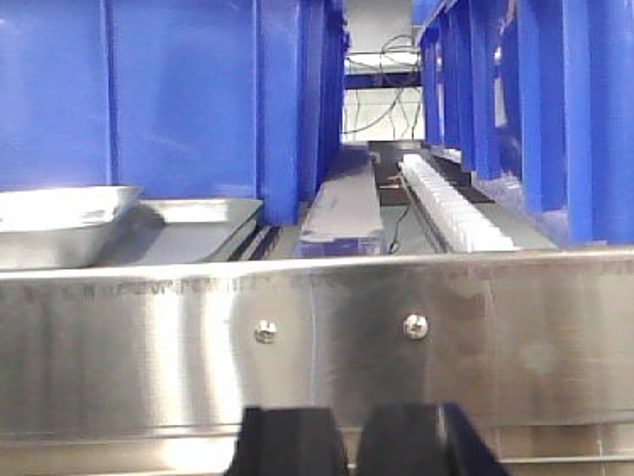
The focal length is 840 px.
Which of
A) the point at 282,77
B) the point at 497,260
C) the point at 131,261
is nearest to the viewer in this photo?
the point at 497,260

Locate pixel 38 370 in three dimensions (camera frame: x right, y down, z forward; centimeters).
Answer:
(-10.5, 5.0, 31.9)

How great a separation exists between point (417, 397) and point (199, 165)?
316mm

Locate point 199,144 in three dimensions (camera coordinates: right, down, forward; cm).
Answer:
(-8.1, -6.5, 58.1)

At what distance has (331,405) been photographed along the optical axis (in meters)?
0.30

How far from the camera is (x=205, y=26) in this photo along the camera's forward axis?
1.843ft

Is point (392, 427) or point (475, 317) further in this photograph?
point (475, 317)

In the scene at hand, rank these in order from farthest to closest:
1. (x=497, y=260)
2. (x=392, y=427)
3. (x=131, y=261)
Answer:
(x=131, y=261) → (x=497, y=260) → (x=392, y=427)

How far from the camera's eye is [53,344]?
0.32 metres

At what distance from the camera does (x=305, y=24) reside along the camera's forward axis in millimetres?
574

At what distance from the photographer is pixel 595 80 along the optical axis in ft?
1.10

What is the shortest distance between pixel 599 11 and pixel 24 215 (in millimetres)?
374

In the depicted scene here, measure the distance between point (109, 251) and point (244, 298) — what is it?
16.7 cm

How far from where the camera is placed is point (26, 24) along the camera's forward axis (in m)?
0.56

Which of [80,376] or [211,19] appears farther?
[211,19]

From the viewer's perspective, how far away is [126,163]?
1.922 feet

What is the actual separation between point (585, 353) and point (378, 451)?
22.4cm

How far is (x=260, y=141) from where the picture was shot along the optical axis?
22.78 inches

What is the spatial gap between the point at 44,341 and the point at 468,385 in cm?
15.9

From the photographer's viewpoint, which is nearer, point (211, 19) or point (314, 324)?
point (314, 324)

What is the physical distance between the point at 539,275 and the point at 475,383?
1.87 inches

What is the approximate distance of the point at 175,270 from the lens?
1.003ft

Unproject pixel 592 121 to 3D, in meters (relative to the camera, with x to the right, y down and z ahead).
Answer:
(0.113, -0.048, 0.341)
